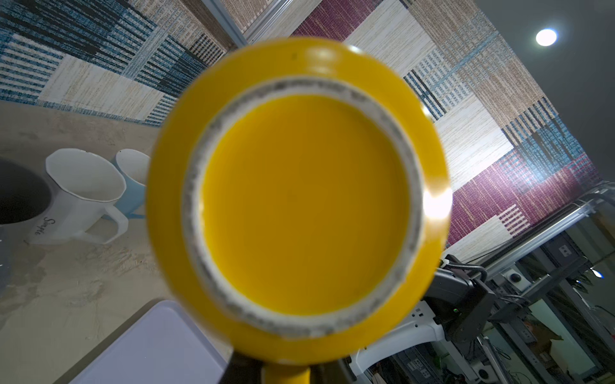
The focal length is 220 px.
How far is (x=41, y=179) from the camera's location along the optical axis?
23.3 centimetres

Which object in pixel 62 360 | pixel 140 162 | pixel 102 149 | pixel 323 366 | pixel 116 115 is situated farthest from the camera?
pixel 116 115

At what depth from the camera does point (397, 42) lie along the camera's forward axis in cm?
64.4

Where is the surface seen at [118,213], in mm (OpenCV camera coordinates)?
(-241, 37, 293)

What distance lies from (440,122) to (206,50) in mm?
735

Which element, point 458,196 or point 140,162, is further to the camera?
point 458,196

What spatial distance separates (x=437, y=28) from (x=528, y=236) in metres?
0.644

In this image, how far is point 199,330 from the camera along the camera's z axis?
37.7 cm

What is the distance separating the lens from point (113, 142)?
1.679ft

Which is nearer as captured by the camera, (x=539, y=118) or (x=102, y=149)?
(x=102, y=149)

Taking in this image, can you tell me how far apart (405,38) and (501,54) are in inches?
10.49

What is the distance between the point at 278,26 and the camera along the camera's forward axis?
27.30 inches

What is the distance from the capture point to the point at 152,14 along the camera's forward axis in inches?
18.25

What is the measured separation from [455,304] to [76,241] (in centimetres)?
64.0

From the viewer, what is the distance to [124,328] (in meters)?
0.308

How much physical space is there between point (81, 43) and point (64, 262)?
0.385m

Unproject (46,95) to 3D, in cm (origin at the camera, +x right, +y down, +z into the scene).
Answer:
(-50.5, -17.1, 43.7)

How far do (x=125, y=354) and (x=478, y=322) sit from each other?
0.572 metres

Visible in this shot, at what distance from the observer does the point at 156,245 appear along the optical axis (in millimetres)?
60

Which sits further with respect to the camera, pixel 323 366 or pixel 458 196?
pixel 458 196

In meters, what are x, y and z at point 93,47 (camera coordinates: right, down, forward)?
(-0.406, -0.259, 0.433)

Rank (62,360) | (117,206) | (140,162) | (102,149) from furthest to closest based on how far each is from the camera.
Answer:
1. (102,149)
2. (140,162)
3. (117,206)
4. (62,360)

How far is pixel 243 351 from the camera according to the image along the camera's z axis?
0.202ft
